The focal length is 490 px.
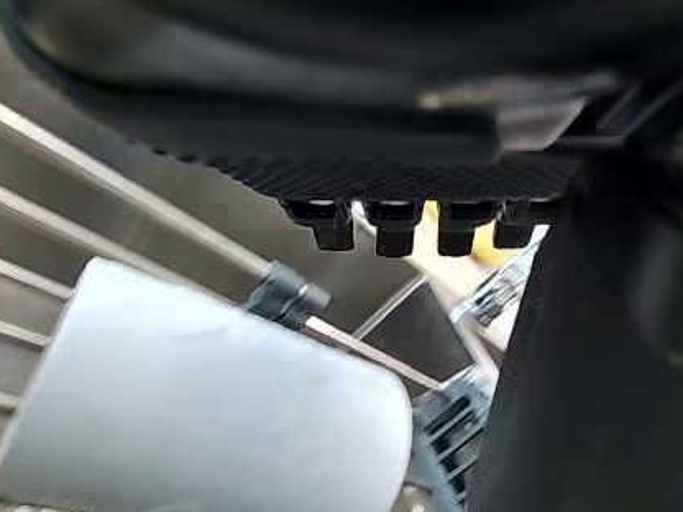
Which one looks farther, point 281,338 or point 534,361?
point 281,338

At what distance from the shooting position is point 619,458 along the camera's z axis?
0.046 metres

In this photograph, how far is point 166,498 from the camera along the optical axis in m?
0.139

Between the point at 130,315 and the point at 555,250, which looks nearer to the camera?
the point at 555,250

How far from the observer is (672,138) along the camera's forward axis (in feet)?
0.152

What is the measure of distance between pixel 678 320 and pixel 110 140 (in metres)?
0.341

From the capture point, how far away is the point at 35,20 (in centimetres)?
5.2

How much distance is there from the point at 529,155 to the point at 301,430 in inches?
4.68

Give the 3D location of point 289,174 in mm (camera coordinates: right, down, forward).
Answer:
(-7, -12, 76)

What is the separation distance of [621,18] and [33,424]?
0.145 meters

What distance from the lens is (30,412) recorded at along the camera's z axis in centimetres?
12.7

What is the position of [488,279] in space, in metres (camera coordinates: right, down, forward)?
(0.175, 0.027, 0.561)

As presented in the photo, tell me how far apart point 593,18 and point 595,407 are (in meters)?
0.037

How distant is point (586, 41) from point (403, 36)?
1.6 cm

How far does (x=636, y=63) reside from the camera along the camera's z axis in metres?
0.043

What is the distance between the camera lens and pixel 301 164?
68 mm

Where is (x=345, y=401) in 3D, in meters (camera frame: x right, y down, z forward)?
(0.002, 0.050, 0.166)

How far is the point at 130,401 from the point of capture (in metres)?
0.134

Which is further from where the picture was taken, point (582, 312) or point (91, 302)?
point (91, 302)

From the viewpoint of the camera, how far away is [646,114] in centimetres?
4.9

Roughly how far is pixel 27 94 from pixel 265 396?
0.826ft
